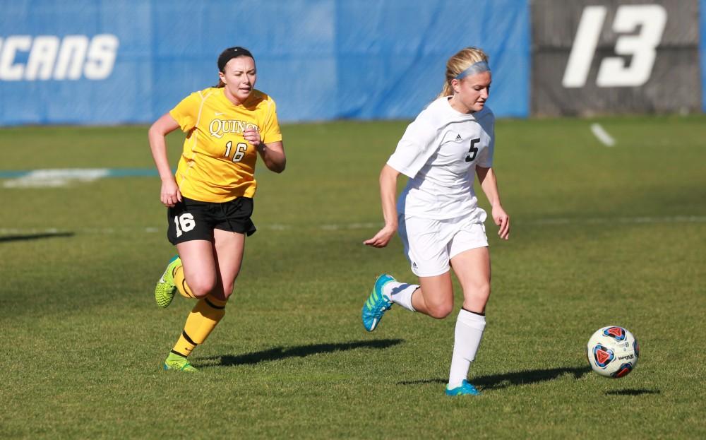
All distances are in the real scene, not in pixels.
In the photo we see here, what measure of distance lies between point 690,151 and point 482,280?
114 feet

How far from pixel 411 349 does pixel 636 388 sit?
9.20ft

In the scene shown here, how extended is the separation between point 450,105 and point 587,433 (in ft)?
8.10

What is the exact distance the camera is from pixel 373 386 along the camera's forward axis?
13.6 metres

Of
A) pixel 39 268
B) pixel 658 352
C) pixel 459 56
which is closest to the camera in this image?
pixel 459 56

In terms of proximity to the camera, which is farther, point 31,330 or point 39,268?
point 39,268

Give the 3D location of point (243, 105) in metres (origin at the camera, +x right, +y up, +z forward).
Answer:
(-0.68, 0.71, 14.58)

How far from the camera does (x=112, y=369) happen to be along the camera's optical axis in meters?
14.7

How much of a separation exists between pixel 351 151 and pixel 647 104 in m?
13.7

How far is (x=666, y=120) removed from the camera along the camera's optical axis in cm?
6016

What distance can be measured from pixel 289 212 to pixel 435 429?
21095 mm

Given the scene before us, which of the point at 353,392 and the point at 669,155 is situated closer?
the point at 353,392

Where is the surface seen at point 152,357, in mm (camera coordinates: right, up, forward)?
(-1324, -910, 15469)

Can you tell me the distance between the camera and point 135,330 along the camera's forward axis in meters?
17.3

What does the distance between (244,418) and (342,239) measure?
1529 cm

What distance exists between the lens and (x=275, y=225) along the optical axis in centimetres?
3009

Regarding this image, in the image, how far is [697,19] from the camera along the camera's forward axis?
59781 millimetres

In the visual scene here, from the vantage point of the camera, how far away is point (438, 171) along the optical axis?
13.4 meters

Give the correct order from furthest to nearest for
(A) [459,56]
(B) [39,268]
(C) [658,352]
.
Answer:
1. (B) [39,268]
2. (C) [658,352]
3. (A) [459,56]

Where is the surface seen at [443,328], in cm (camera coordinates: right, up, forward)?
(68, -82, 1759)

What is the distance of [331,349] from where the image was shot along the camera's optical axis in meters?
16.1

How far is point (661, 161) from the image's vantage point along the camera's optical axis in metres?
44.3

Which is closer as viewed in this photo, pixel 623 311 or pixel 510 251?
pixel 623 311
